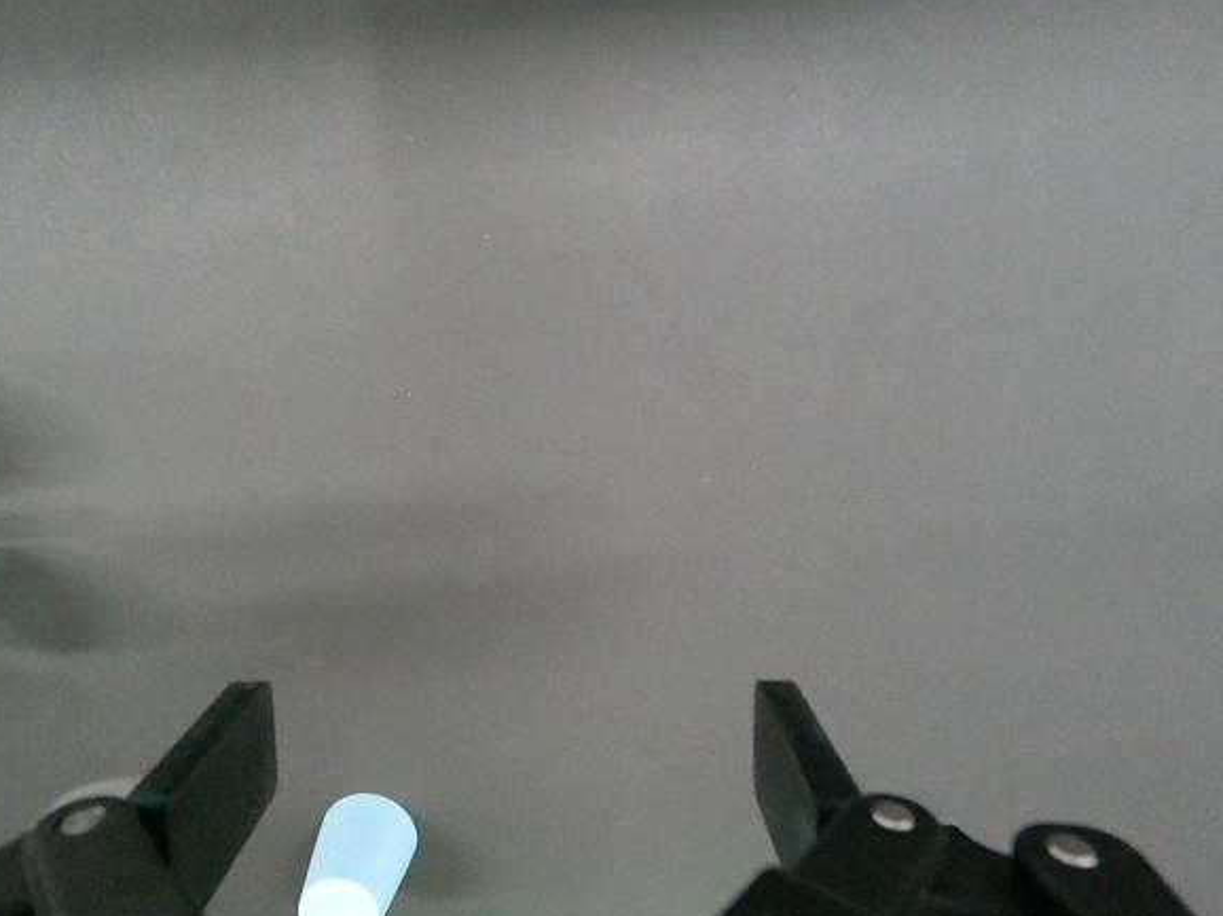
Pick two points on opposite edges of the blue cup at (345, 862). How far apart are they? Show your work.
True size ~ 6.9 cm
Endpoints: (312, 851), (402, 881)
Size in pixels = sqrt((402 - 312)**2 + (881 - 851)**2) = 95 px
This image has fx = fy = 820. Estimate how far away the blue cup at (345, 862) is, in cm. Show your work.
Depth = focal length * true size / size in pixels = 820 * 6.9 / 95 = 59.6 cm
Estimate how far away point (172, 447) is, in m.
0.587
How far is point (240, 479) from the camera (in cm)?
59.0
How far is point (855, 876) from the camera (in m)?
0.093
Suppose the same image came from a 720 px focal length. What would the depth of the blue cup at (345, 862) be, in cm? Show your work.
Depth = focal length * true size / size in pixels = 720 * 6.9 / 95 = 52.3 cm
